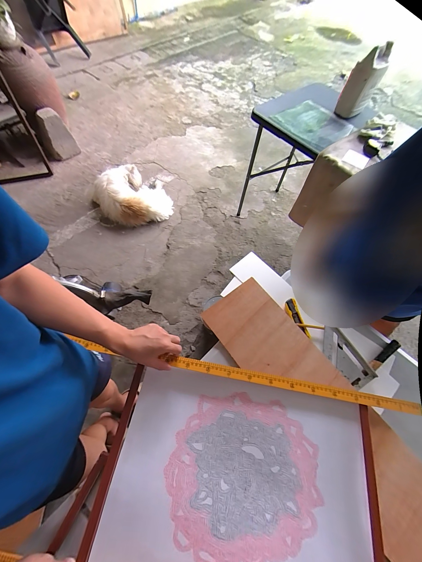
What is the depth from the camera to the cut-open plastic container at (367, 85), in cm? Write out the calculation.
Edges: (388, 41), (342, 119)
Real size parallel to the image plane ≈ 44.3 cm
Size in pixels = √((388 - 342)² + (119 - 41)²) = 91 px
Focal length ≈ 230 px
Depth = focal length × real size / size in pixels = 230 × 44.3 / 91 = 112.0 cm
